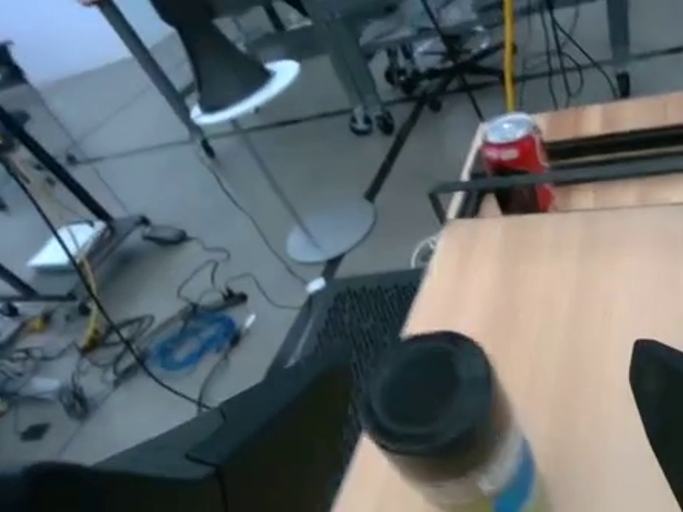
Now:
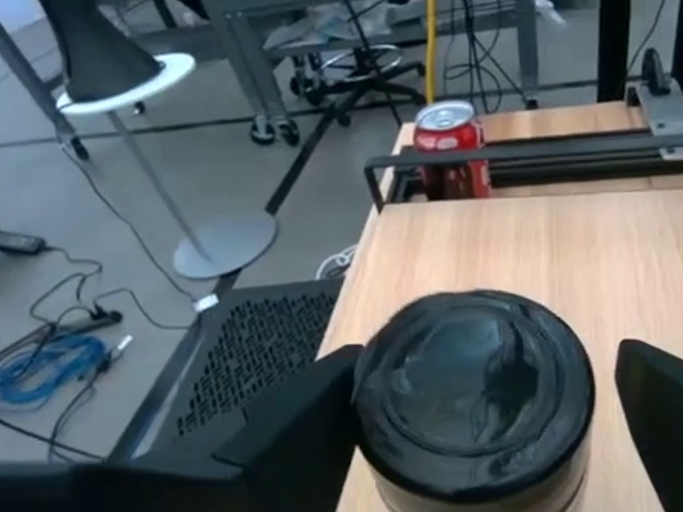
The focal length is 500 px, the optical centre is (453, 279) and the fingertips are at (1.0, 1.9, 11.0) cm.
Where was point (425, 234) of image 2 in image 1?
[480, 248]
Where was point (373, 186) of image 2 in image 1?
[437, 208]
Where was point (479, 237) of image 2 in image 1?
[524, 251]
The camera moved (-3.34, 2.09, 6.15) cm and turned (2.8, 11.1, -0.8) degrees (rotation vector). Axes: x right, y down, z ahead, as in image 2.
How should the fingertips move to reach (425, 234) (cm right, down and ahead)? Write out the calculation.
In image 1: (480, 248)
Lens distortion: small
Without the rotation = (480, 248) rotated by (-2.8, -11.1, 0.8) degrees = (383, 272)
Disparity in x = 383 − 425 = -42 px
Pixels from centre = 383 − 453 = -70 px
Depth = (focal length × move right − pixels from centre × move ahead) / disparity = (500 × (-3.34) − (-70) × 6.15) / (-42) = (-1670 − (-430.5)) / (-42) = -1239.5 / (-42) = 29.5 cm
Right of the camera = (x − centre x) × depth / focal length = (425 − 453) × 29.5 / 500 = -1.7 cm
Down from the camera = (y − centre y) × depth / focal length = (234 − 279) × 29.5 / 500 = -2.7 cm
Offset = (right, down, depth) − fingertips = (-1.7, -2.7, 29.5) − (1.0, 1.9, 11.0) = (-2.7, -4.6, 18.5) cm
Would the fingertips close on that exact spot? no
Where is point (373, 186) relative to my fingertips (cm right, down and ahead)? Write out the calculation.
In image 1: (437, 208)
Lens distortion: small
Without the rotation = (437, 208) rotated by (-2.8, -11.1, 0.8) degrees = (339, 230)
Disparity in y = 230 − 186 = 44 px
Pixels from centre = 230 − 279 = -49 px
Depth = (focal length × move down − pixels from centre × move ahead) / disparity = (500 × 2.09 − (-49) × 6.15) / 44 = (1045 − (-301.35)) / 44 = 1346.35 / 44 = 30.6 cm
Right of the camera = (x − centre x) × depth / focal length = (373 − 453) × 30.6 / 500 = -4.9 cm
Down from the camera = (y − centre y) × depth / focal length = (186 − 279) × 30.6 / 500 = -5.7 cm
Offset = (right, down, depth) − fingertips = (-4.9, -5.7, 30.6) − (1.0, 1.9, 11.0) = (-5.9, -7.6, 19.6) cm
Would the fingertips close on that exact spot? no
